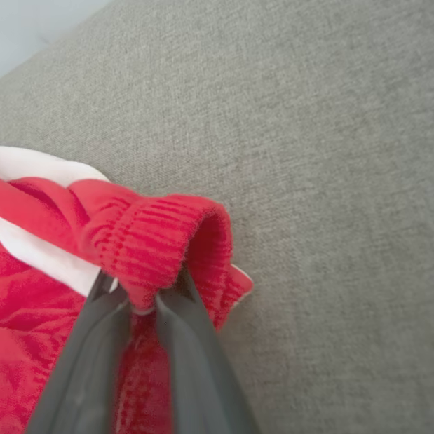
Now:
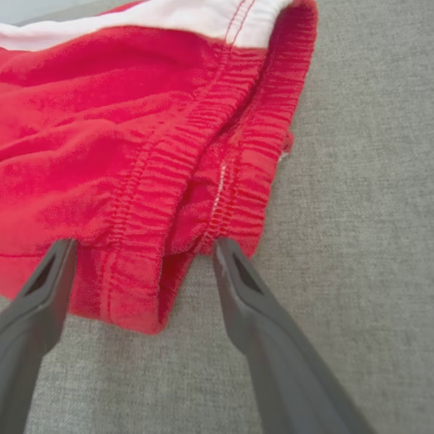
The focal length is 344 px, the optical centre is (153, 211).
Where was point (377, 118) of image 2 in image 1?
[376, 194]
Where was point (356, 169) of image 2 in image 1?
[355, 287]
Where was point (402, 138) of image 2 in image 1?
[416, 225]
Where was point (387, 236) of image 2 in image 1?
[410, 402]
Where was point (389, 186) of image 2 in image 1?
[406, 313]
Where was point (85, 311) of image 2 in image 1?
out of view
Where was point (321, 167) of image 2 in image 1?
[307, 286]
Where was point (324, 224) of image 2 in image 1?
[321, 382]
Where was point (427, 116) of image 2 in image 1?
out of view
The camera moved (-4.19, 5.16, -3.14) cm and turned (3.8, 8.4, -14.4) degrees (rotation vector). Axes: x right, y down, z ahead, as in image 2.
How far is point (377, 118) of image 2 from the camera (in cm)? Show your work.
Match in image 1: (376, 194)
Lens distortion: too large to triangulate
Estimated depth: about 13.2 cm
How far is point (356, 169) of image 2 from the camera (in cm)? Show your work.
Match in image 1: (355, 287)
Lens distortion: small
With the camera's turn undone = (355, 287) rotated by (-3.8, -8.4, 14.4) degrees = (270, 345)
Disparity in y = 345 - 169 = 176 px
Pixels from centre = 345 - 211 = 134 px
Depth = (focal length * move down - pixels from centre * move ahead) / disparity = (344 * 5.16 - 134 * (-3.14)) / 176 = (1775.04 - (-420.76)) / 176 = 2195.8 / 176 = 12.5 cm
